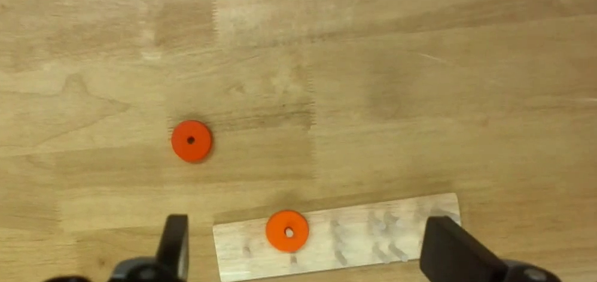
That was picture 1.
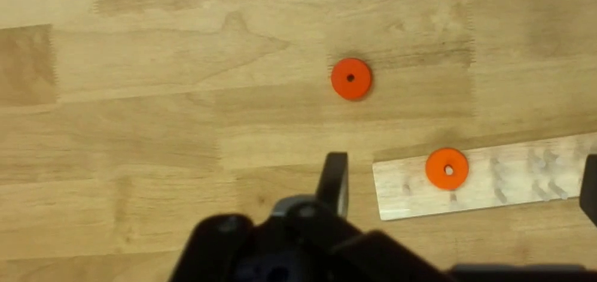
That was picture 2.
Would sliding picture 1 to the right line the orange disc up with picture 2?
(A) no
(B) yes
B

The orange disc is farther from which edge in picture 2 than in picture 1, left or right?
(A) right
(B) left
B

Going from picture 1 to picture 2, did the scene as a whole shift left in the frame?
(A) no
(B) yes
A

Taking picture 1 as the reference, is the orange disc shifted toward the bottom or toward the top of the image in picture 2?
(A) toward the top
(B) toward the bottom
A

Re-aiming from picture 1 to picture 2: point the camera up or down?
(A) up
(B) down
B

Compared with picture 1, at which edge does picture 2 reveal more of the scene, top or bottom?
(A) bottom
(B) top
A

